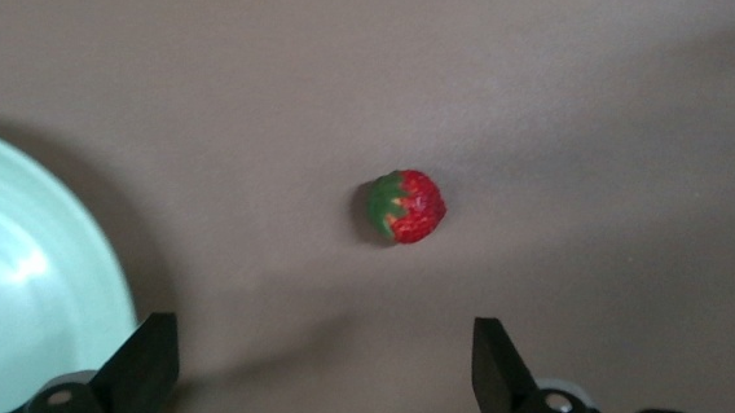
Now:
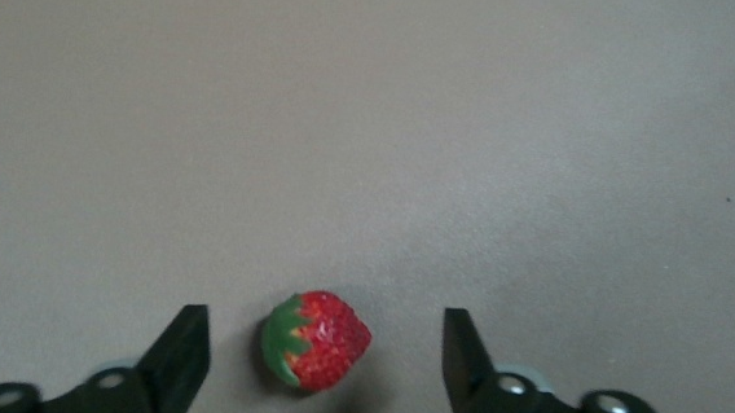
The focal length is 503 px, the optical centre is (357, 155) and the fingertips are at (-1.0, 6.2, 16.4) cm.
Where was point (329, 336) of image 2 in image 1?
[422, 208]
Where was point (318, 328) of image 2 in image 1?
[415, 201]
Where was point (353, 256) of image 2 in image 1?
[440, 145]
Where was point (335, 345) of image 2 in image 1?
[425, 215]
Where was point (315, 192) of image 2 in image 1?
[415, 86]
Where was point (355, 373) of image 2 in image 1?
[434, 235]
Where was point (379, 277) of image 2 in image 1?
[458, 165]
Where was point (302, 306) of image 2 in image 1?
[403, 182]
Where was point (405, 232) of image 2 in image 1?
[485, 131]
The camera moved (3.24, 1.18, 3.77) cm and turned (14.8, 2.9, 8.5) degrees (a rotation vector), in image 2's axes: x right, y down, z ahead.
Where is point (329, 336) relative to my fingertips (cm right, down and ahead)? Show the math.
In image 1: (422, 208)
Lens distortion: small
With the camera's turn undone = (422, 208) rotated by (-14.8, -2.9, -8.5) degrees = (417, 336)
Shift in x = 417 - 329 = 88 px
Pixels from centre = 417 - 357 = 60 px
Depth = (focal length × move right - pixels from centre × move ahead) / shift = (503 × 3.24 - 60 × 3.77) / 88 = (1629.72 - 226.2) / 88 = 1403.52 / 88 = 15.9 cm
Right of the camera = (x - centre x) × depth / focal length = (329 - 357) × 15.9 / 503 = -0.9 cm
Down from the camera = (y - centre y) × depth / focal length = (336 - 155) × 15.9 / 503 = 5.7 cm
From the fingertips = (right, down, depth) - fingertips = (-0.9, 5.7, 15.9) - (-1.0, 6.2, 16.4) = (0.1, -0.5, -0.5) cm
Would closing now pinch that exact spot? yes
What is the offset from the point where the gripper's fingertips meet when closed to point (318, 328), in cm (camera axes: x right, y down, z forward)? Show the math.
In image 1: (415, 201)
Lens distortion: small
With the camera's turn undone = (415, 201) rotated by (-14.8, -2.9, -8.5) degrees = (408, 329)
Shift in x = 408 - 318 = 90 px
Pixels from centre = 408 - 357 = 51 px
Depth = (focal length × move right - pixels from centre × move ahead) / shift = (503 × 3.24 - 51 × 3.77) / 90 = (1629.72 - 192.27) / 90 = 1437.45 / 90 = 16.0 cm
Right of the camera = (x - centre x) × depth / focal length = (318 - 357) × 16.0 / 503 = -1.2 cm
Down from the camera = (y - centre y) × depth / focal length = (328 - 155) × 16.0 / 503 = 5.5 cm
From the fingertips = (right, down, depth) - fingertips = (-1.2, 5.5, 16.0) - (-1.0, 6.2, 16.4) = (-0.2, -0.7, -0.4) cm
Would closing now pinch that exact spot? yes
